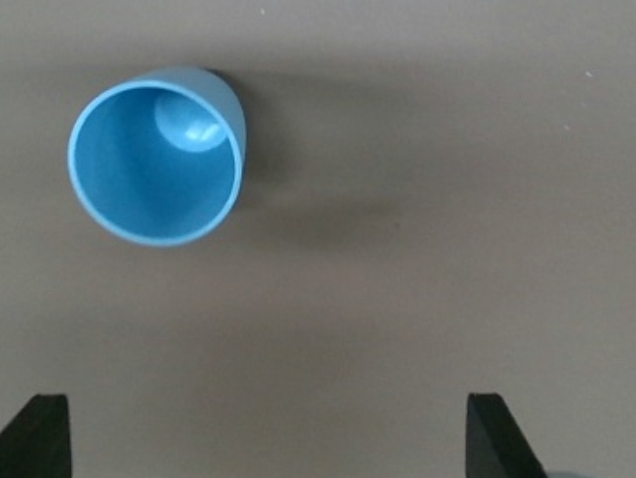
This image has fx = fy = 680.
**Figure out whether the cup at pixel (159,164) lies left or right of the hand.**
left

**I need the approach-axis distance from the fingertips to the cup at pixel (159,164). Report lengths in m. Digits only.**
0.227

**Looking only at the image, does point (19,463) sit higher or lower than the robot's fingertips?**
lower

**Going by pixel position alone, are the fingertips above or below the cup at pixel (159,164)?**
below

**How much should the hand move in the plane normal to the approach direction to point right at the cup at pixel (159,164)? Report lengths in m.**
left by 0.079, then up by 0.036

